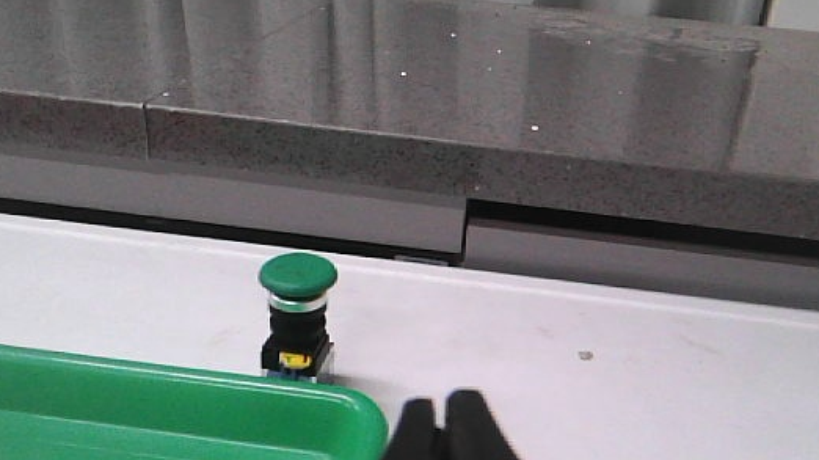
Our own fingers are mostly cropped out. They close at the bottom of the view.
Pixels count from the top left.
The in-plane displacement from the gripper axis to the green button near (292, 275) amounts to 7.5 centimeters to the left and 7.7 centimeters down.
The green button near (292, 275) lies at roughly 37.7 centimeters from the camera.
